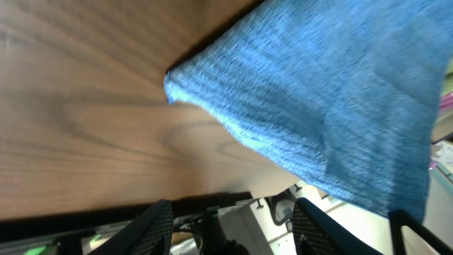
Tell me whether the blue cloth near (316, 80) is left or right of the end effector. Right
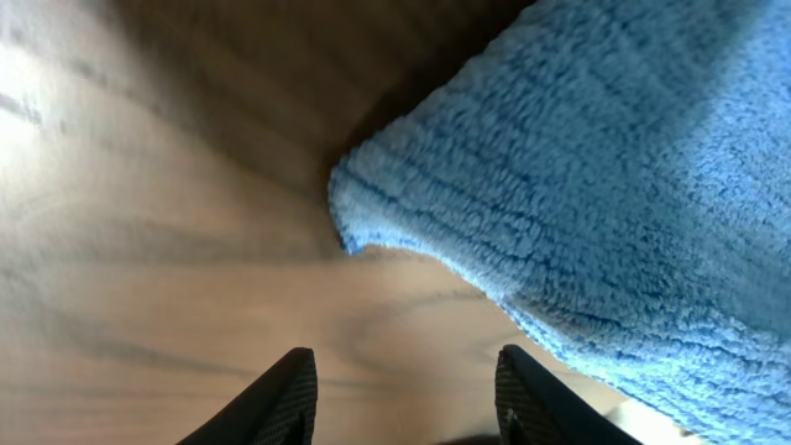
Tell me whether the blue cloth near (581, 173) is left or right of the end effector. Right
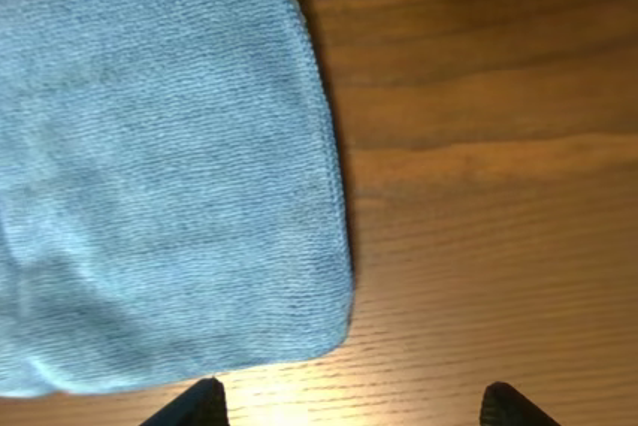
Tell me whether the blue cloth near (114, 251) is left or right of the end effector. Left
